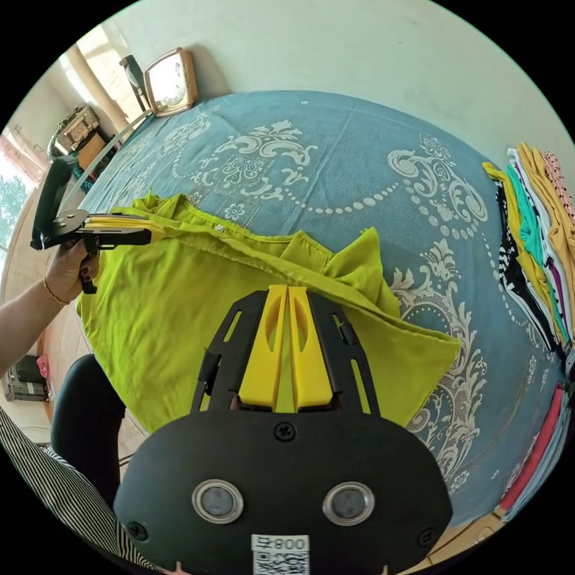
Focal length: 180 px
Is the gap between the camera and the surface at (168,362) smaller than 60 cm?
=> yes
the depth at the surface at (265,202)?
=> 37.1 cm
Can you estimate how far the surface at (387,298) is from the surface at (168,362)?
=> 38.7 cm
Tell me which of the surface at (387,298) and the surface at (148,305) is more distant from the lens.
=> the surface at (148,305)
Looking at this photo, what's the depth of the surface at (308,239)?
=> 31.6 cm
